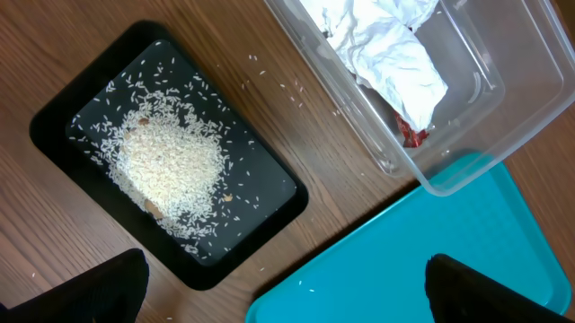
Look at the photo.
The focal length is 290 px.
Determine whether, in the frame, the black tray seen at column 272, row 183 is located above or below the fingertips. above
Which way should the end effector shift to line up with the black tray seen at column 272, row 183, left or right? left
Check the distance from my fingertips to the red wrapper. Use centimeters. 28.2
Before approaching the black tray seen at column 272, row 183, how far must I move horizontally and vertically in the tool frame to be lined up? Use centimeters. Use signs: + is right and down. (-2.1, 11.6)
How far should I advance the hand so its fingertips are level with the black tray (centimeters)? 25.2
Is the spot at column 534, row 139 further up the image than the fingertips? yes
